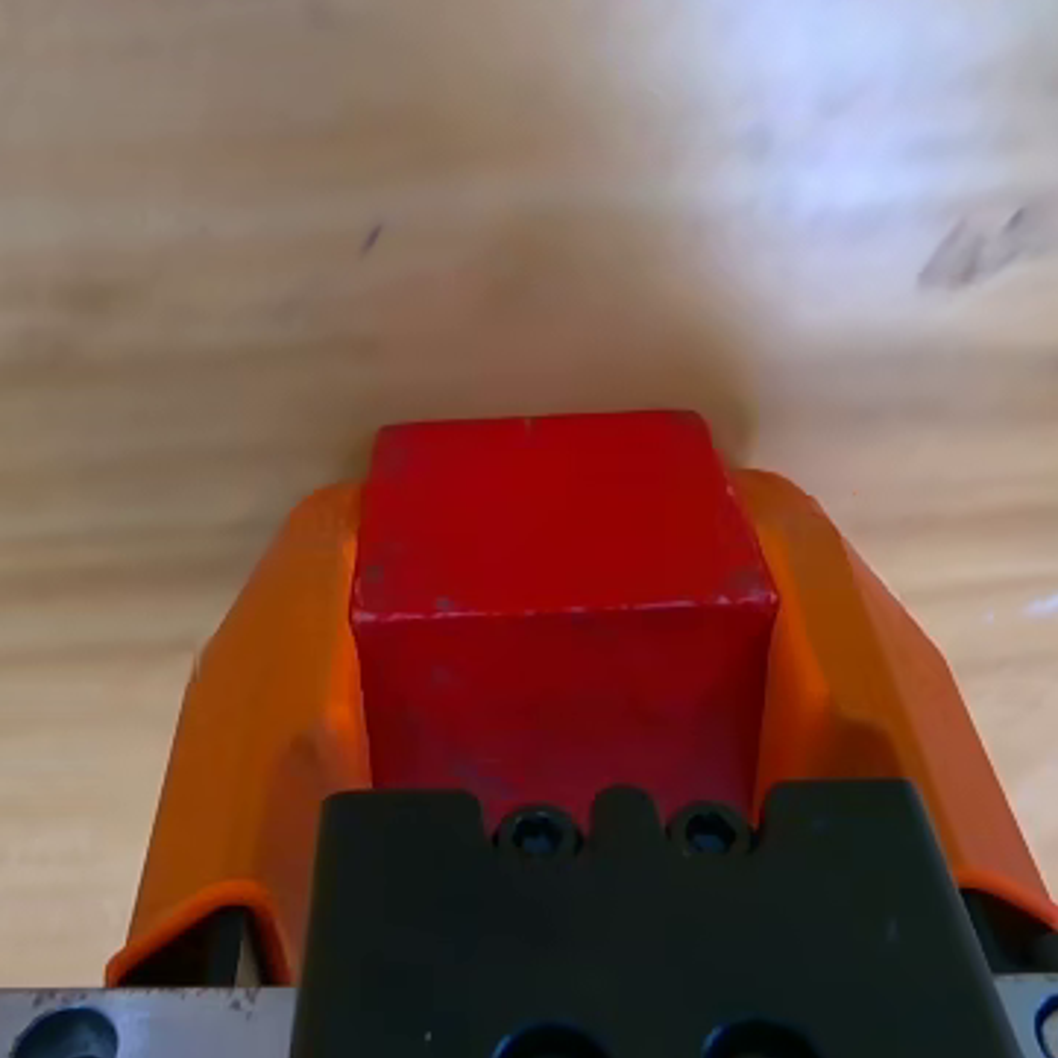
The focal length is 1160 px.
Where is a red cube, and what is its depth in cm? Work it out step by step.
Pixel: (555, 593)
Edges: (350, 624), (774, 610)
Apparent span = √((774 − 350)² + (624 − 610)²) = 424 px
True span ≈ 4.0 cm
Distance from the camera = focal length × true span ÷ apparent span = 1160 × 4.0 ÷ 424 = 10.9 cm
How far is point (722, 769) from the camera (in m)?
0.119
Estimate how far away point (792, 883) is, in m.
0.072
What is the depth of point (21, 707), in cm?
16.9
